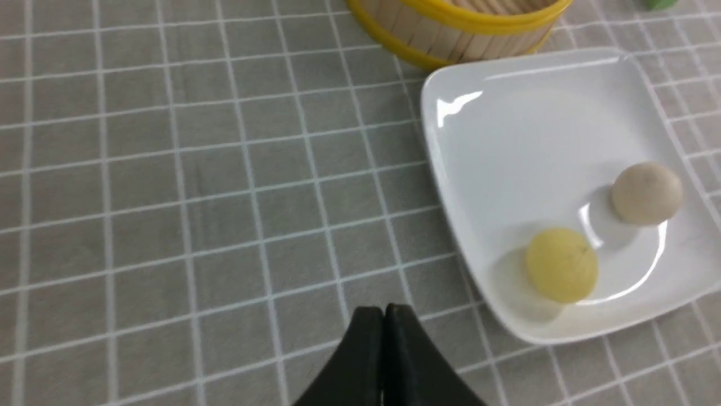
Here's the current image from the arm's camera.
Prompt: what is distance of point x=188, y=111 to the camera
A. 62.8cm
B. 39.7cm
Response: B

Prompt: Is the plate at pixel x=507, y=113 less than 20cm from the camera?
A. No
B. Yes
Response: A

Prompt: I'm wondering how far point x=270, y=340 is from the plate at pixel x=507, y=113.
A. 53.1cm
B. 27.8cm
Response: B

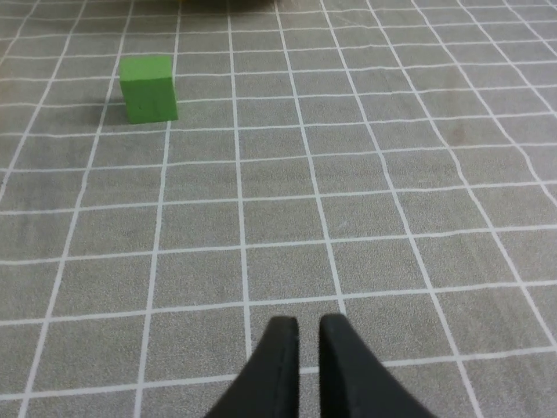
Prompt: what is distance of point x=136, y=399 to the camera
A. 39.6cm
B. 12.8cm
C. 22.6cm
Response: C

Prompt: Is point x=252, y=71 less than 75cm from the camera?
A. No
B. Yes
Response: B

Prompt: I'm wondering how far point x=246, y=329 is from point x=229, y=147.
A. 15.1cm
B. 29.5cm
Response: A

